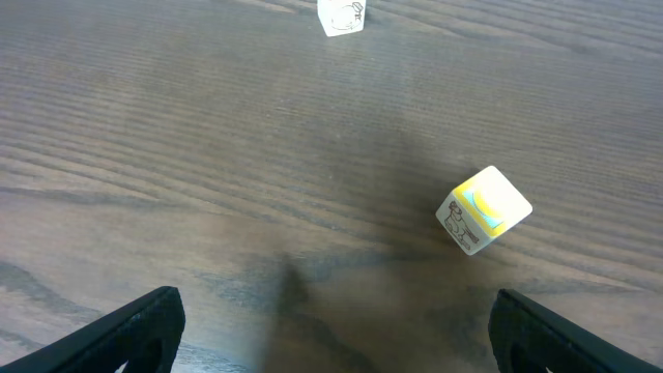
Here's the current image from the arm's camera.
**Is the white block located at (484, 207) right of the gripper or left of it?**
Right

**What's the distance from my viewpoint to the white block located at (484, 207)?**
16.2 centimeters

